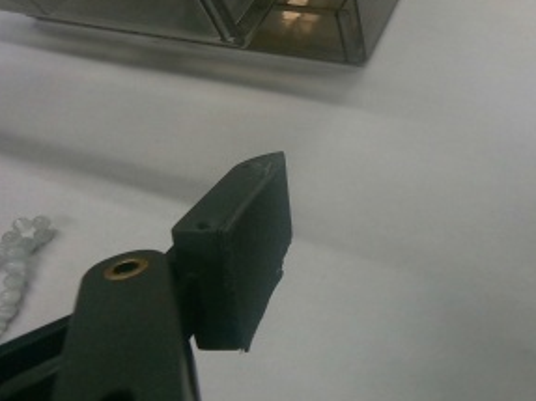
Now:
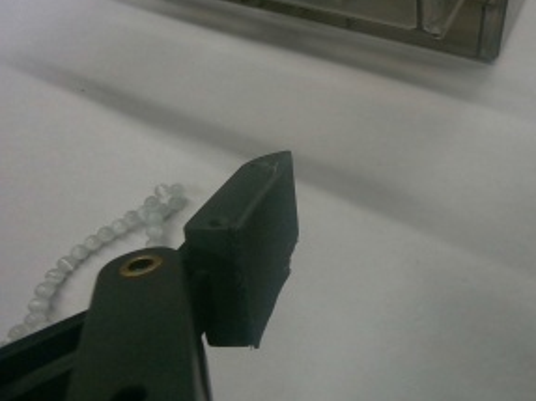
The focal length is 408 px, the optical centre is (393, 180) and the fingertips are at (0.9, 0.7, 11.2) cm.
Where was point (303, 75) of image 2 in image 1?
[182, 96]
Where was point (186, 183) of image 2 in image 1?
[53, 215]
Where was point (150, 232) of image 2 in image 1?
[9, 267]
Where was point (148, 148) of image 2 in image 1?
[18, 184]
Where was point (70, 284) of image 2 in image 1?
out of view
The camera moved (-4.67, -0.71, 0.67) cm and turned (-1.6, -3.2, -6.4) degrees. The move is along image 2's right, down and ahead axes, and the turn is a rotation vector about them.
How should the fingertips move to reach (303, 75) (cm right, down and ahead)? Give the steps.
Match in image 1: (182, 96)
Lens distortion: small
Corrected for the turn = (182, 96) rotated by (1.6, 3.2, 6.4) degrees = (220, 65)
Parallax in x = 220 − 303 = -83 px
Pixels from centre = 220 − 393 = -173 px
Depth = (focal length × move right − pixels from centre × move ahead) / parallax = (408 × (-4.67) − (-173) × 0.67) / (-83) = (-1905.36 − (-115.91)) / (-83) = -1789.45 / (-83) = 21.6 cm
Right of the camera = (x − centre x) × depth / focal length = (303 − 393) × 21.6 / 408 = -4.8 cm
Down from the camera = (y − centre y) × depth / focal length = (75 − 180) × 21.6 / 408 = -5.6 cm
Offset = (right, down, depth) − fingertips = (-4.8, -5.6, 21.6) − (0.9, 0.7, 11.2) = (-5.7, -6.3, 10.4) cm
Between the fingers? no
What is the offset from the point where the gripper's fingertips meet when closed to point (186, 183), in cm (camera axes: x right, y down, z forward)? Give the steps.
Match in image 1: (53, 215)
Lens distortion: small
Corrected for the turn = (53, 215) rotated by (1.6, 3.2, 6.4) degrees = (89, 167)
Parallax in x = 89 − 186 = -97 px
Pixels from centre = 89 − 393 = -304 px
Depth = (focal length × move right − pixels from centre × move ahead) / parallax = (408 × (-4.67) − (-304) × 0.67) / (-97) = (-1905.36 − (-203.68)) / (-97) = -1701.68 / (-97) = 17.5 cm
Right of the camera = (x − centre x) × depth / focal length = (186 − 393) × 17.5 / 408 = -8.9 cm
Down from the camera = (y − centre y) × depth / focal length = (183 − 180) × 17.5 / 408 = 0.1 cm
Offset = (right, down, depth) − fingertips = (-8.9, 0.1, 17.5) − (0.9, 0.7, 11.2) = (-9.8, -0.6, 6.3) cm
Between the fingers? no
